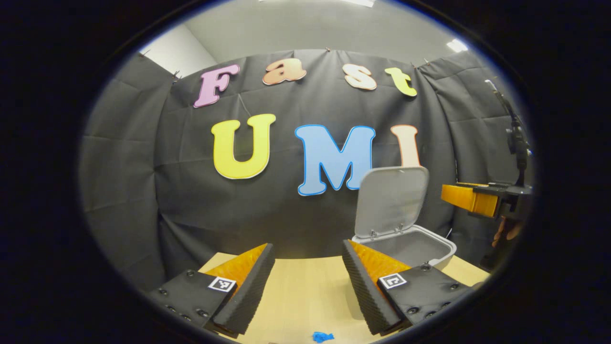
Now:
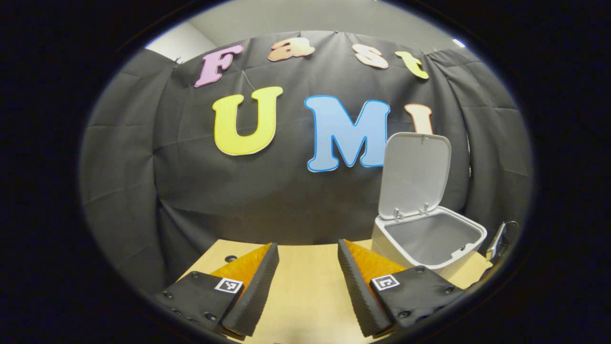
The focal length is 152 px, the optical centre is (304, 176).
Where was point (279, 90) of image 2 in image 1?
[273, 117]
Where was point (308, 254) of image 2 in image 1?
[300, 267]
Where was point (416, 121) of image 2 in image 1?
[402, 142]
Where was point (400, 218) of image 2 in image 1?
[375, 237]
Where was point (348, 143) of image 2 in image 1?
[335, 169]
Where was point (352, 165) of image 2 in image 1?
[339, 189]
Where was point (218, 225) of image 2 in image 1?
[217, 240]
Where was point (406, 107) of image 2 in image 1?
[392, 129]
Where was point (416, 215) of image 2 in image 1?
[391, 233]
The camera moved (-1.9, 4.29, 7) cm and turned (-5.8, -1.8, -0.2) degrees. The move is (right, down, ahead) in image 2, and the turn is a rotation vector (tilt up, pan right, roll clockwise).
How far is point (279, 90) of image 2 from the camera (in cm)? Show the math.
In image 1: (273, 117)
Lens distortion: too large to triangulate
Depth by eye: about 55.5 cm
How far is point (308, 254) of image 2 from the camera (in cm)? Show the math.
In image 1: (300, 267)
Lens distortion: too large to triangulate
Depth by eye: about 56.6 cm
